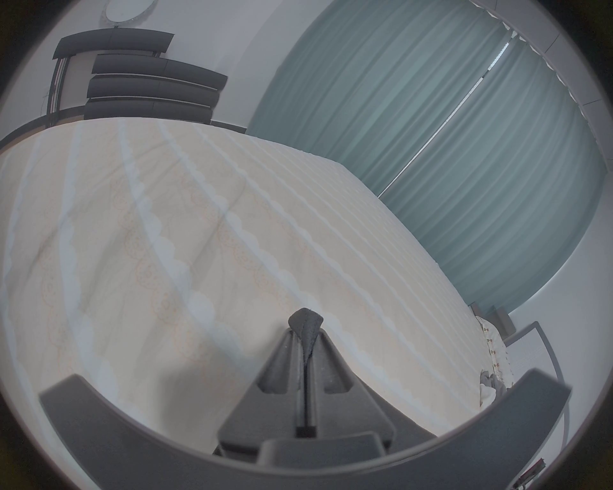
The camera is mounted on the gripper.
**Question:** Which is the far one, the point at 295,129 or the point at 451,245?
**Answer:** the point at 295,129

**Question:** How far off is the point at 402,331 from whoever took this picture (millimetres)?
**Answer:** 209 millimeters

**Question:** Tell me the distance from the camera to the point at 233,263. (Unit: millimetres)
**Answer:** 137 millimeters

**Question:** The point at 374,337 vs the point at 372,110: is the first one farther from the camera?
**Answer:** no

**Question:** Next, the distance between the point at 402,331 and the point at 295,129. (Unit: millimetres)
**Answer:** 1734 millimeters

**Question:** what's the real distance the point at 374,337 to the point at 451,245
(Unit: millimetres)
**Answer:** 1397 millimeters

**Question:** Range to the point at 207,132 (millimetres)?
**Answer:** 280 millimeters

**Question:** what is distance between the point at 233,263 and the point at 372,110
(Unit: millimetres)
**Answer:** 1475 millimeters

